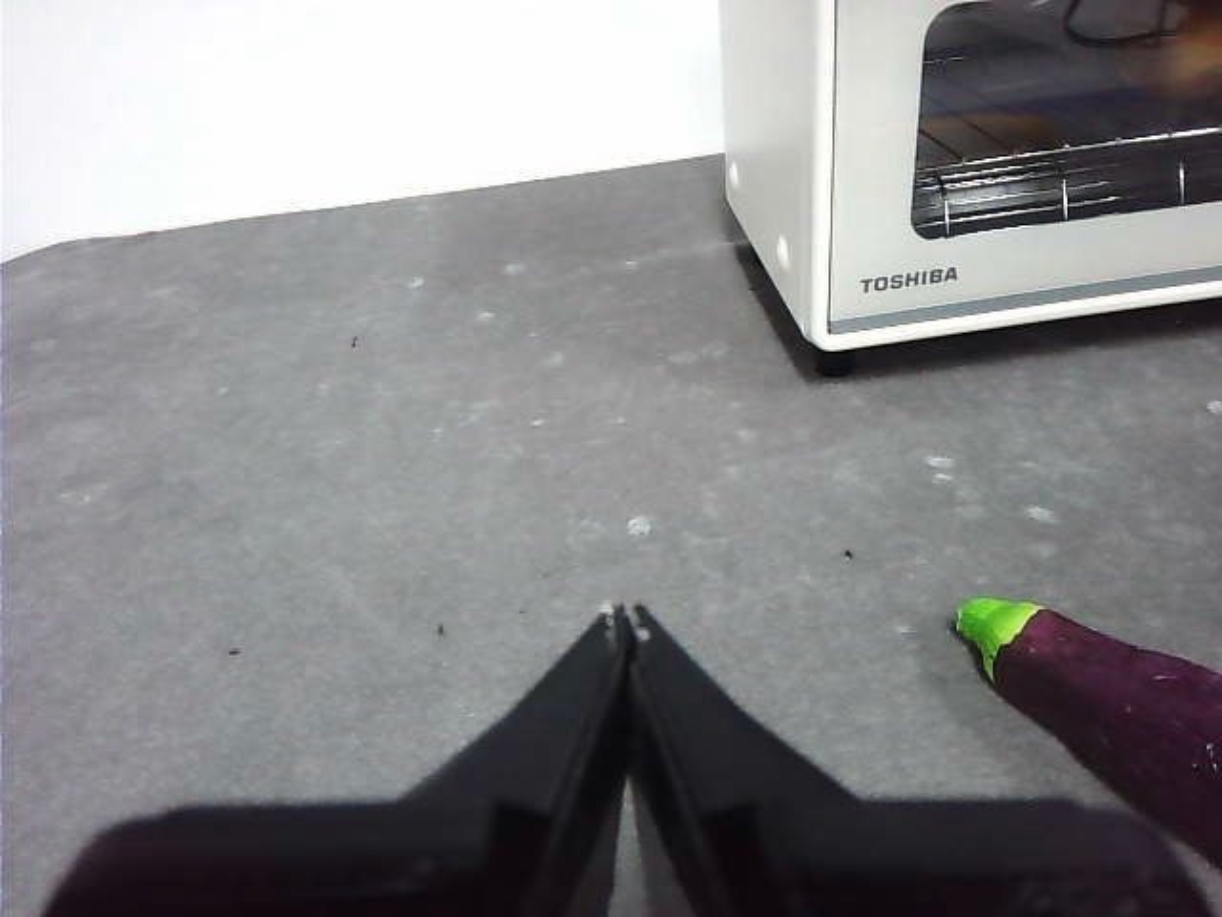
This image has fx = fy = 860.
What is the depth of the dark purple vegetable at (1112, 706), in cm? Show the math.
True size ≈ 3.5 cm
Endpoints: (1075, 758), (1152, 651)
Size in pixels = √((1152 − 1075)² + (758 − 651)²) = 132 px
Distance = focal length × true size / size in pixels = 860 × 3.5 / 132 = 22.8 cm
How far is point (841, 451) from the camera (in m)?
0.364
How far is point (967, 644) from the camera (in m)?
0.272
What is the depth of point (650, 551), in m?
0.326
